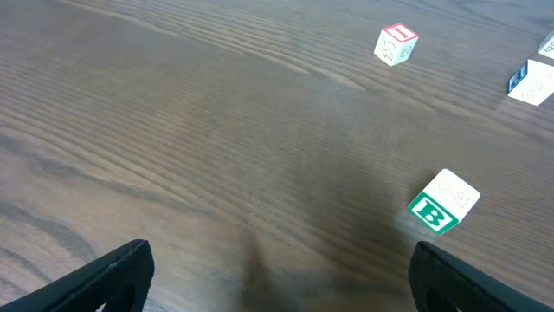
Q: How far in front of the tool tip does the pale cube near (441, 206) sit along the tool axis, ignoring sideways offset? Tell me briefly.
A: Looks like 8.5 centimetres.
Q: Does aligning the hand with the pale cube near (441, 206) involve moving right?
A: Yes
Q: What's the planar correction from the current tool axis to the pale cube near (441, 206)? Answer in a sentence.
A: The gripper should go 11.2 centimetres right and 4.2 centimetres down.
